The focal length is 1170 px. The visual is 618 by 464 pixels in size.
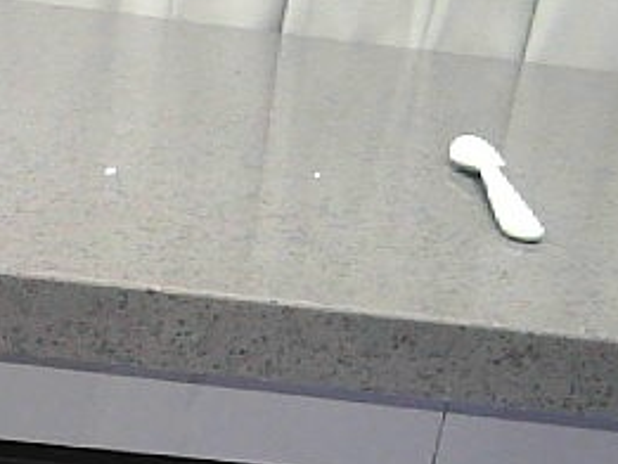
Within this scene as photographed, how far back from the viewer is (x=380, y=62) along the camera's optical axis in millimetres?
1030

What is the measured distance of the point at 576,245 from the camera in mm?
640

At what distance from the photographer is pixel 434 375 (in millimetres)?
523

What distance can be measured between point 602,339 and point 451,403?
0.068 m

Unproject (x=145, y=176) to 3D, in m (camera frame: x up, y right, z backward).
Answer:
(0.030, -0.087, -0.636)

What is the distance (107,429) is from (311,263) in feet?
0.393

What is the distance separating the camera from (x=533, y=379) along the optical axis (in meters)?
0.528

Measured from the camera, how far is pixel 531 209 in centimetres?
68.7

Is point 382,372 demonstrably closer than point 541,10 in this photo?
Yes

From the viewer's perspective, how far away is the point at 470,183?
0.716 meters

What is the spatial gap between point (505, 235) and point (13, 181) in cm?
25.5

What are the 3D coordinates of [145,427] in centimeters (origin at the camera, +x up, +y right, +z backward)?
(-8.8, -7.3, -52.7)

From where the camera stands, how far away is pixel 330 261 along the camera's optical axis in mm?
559

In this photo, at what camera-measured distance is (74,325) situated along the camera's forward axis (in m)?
0.496

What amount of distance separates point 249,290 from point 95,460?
0.355 feet

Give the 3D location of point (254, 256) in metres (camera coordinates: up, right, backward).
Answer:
(-0.012, -0.025, -0.546)

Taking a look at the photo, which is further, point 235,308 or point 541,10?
point 541,10

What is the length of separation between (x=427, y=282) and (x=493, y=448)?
0.080 metres

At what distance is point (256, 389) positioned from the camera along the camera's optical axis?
1.716 ft

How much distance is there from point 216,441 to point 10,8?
60.3cm
